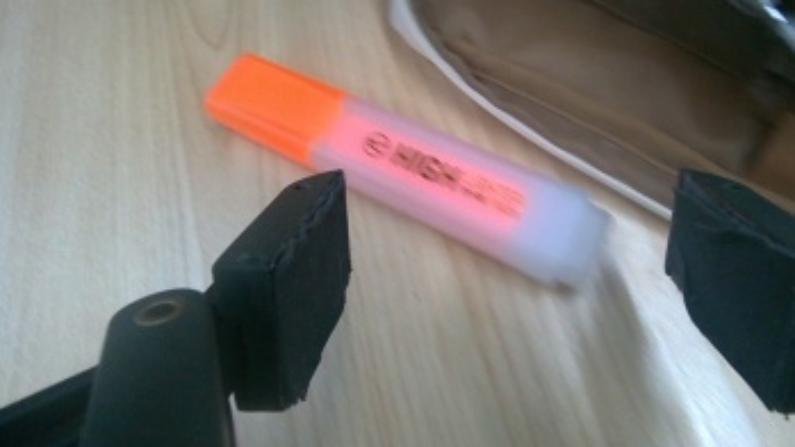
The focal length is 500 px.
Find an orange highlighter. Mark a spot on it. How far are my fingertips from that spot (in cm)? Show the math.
Where the fingertips would meet: at (505, 201), depth ≈ 11.2 cm
Orange highlighter: at (411, 172), depth ≈ 13.2 cm
Ahead = object depth - fingertip depth = 13.2 - 11.2 = 2.0 cm
Right of the fingertips ≈ -2.3 cm
Down from the fingertips ≈ -0.7 cm
Distance = √(ahead² + right² + down²) = √(2.0² + (-2.3)² + (-0.7)²) = 3.1 cm
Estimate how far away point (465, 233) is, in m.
0.128
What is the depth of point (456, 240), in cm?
13.7
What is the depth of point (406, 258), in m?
0.135
